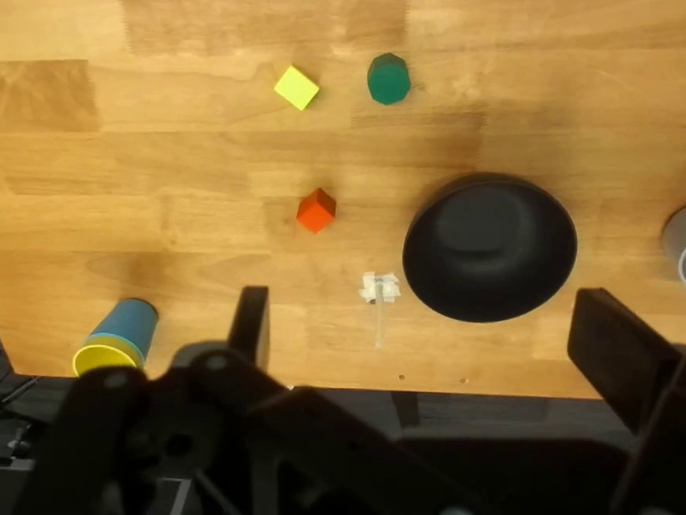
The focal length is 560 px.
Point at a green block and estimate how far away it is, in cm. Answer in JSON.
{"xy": [390, 85], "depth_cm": 51.1}
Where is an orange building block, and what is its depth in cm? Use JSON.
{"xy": [318, 205], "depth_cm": 59.5}
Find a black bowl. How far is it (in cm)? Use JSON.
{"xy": [489, 252], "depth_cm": 63.9}
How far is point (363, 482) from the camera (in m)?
0.08
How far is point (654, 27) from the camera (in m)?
0.50
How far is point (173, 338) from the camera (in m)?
0.76
